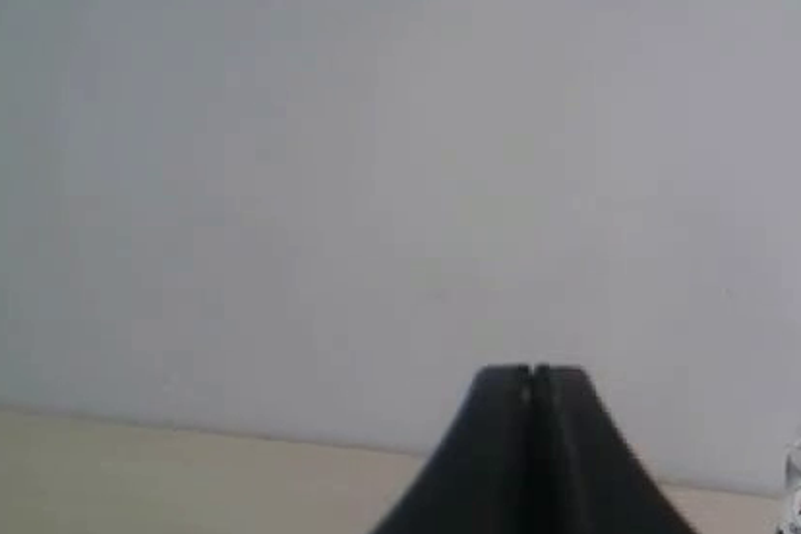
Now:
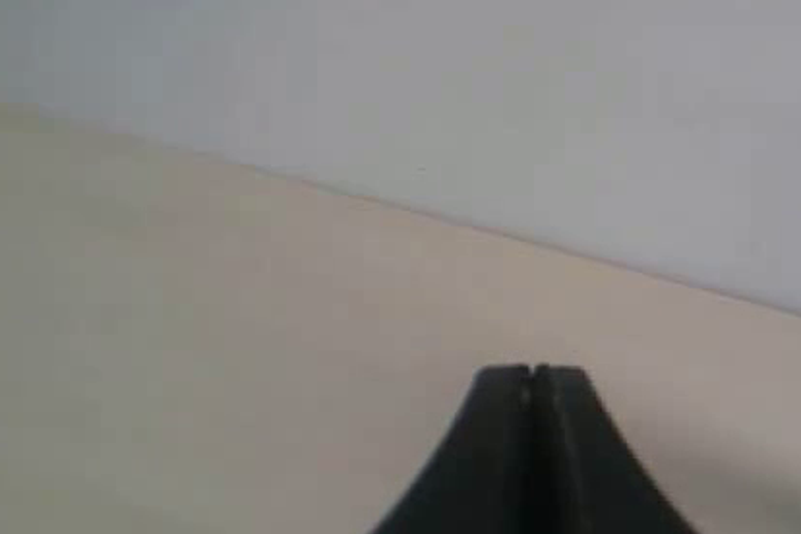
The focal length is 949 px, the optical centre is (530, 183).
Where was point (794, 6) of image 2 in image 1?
[515, 180]
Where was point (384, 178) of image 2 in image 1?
[116, 394]
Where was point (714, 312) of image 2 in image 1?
hidden
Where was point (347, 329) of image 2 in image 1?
out of view
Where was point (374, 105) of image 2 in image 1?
[100, 317]
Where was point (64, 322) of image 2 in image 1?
out of view
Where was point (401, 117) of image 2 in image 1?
[131, 326]
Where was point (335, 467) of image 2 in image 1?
out of view
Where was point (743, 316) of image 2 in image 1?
hidden
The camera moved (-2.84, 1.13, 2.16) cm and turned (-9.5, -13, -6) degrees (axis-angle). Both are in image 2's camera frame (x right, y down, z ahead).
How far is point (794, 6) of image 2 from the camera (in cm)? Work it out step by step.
Match in image 1: (515, 180)
Lens distortion: small
Without the rotation = (515, 180) rotated by (9.5, 13, 6) degrees = (744, 29)
Disparity in x = 744 - 794 = -50 px
Pixels from centre = 744 - 530 = 214 px
Depth = (focal length * move right - pixels from centre * move ahead) / disparity = (949 * (-2.84) - 214 * 2.16) / (-50) = (-2695.16 - 462.24) / (-50) = -3157.4 / (-50) = 63.1 cm
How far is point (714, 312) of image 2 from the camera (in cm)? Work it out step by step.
Match in image 1: hidden, so can't triangulate
Depth ≈ 69.1 cm
